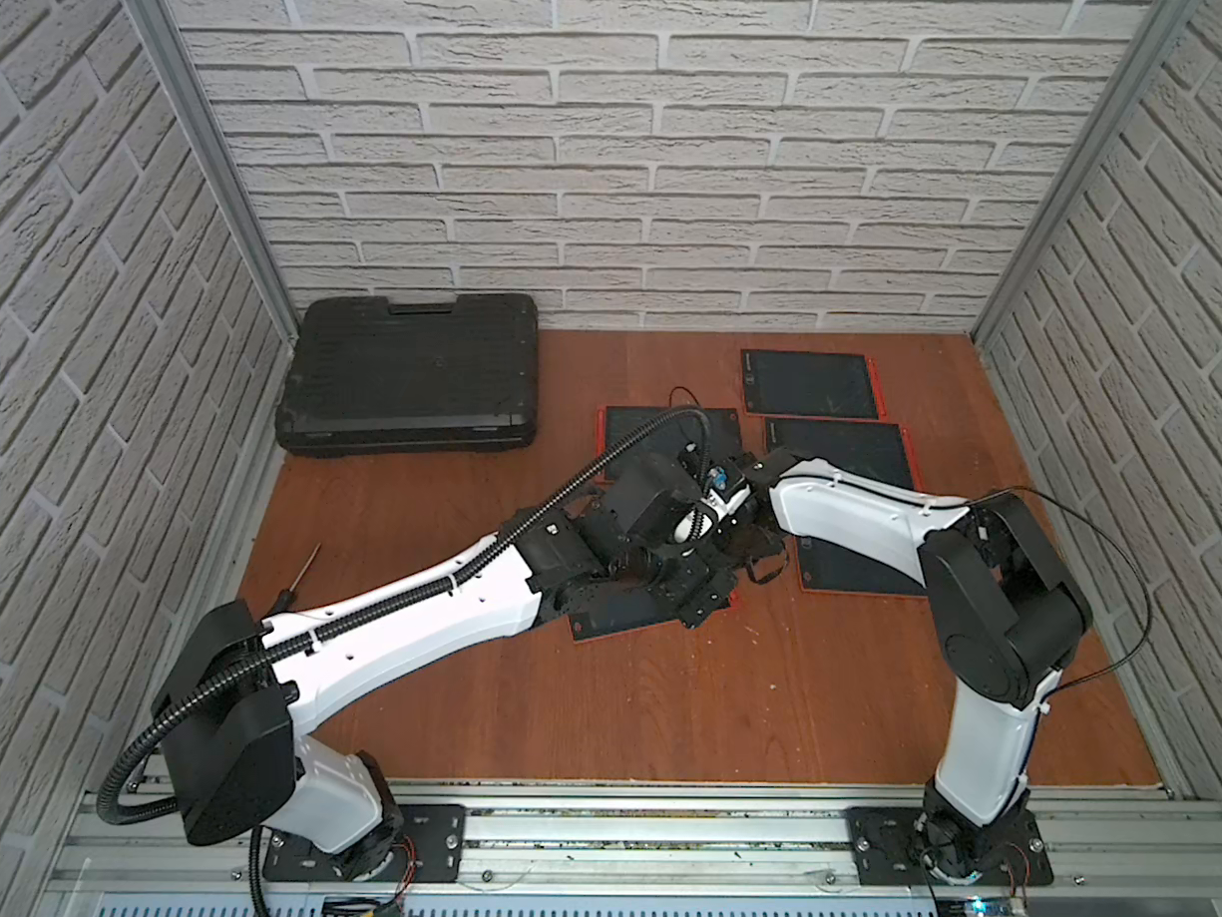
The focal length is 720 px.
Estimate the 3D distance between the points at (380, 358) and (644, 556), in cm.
64.5
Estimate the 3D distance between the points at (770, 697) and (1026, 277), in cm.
77.0
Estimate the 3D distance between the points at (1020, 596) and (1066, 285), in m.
0.724
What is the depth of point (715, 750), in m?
0.820
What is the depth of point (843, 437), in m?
1.096
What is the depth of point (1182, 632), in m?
0.843
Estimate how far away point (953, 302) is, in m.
1.226
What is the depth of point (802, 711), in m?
0.849
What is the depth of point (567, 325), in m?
1.262
